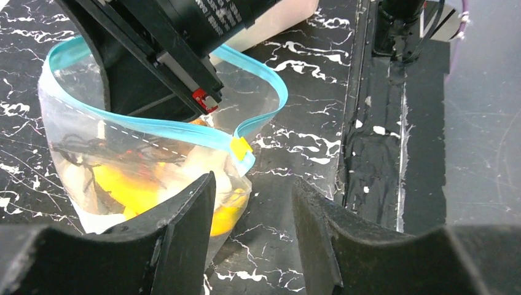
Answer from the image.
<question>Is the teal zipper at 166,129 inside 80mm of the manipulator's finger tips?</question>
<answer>Yes.</answer>
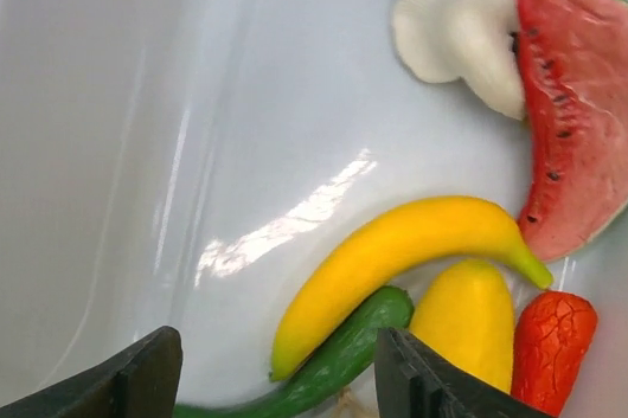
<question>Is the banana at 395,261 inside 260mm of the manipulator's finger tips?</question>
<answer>Yes.</answer>
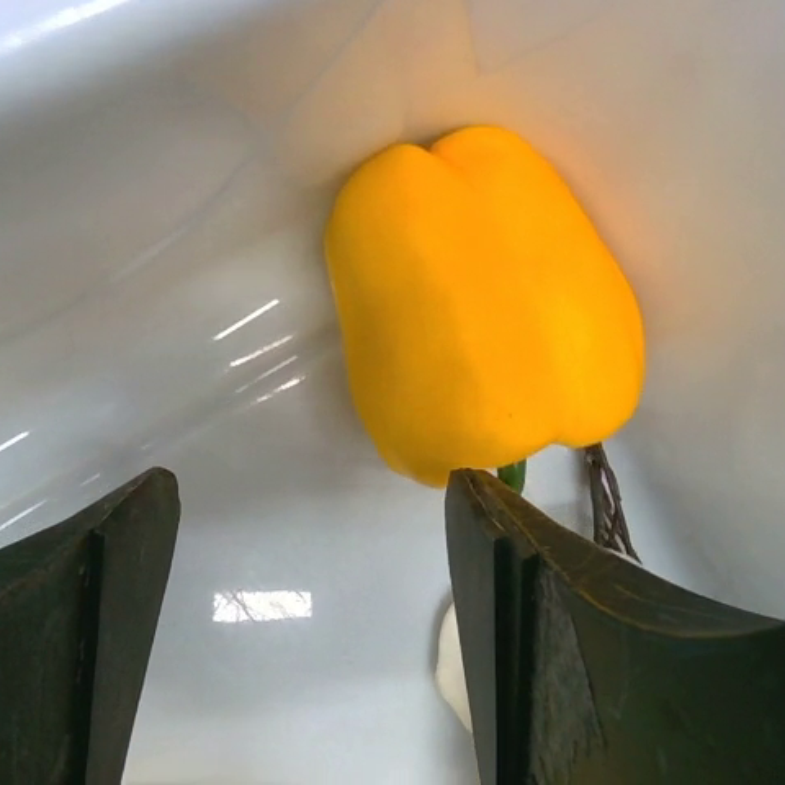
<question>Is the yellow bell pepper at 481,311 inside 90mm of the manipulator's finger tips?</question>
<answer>Yes.</answer>
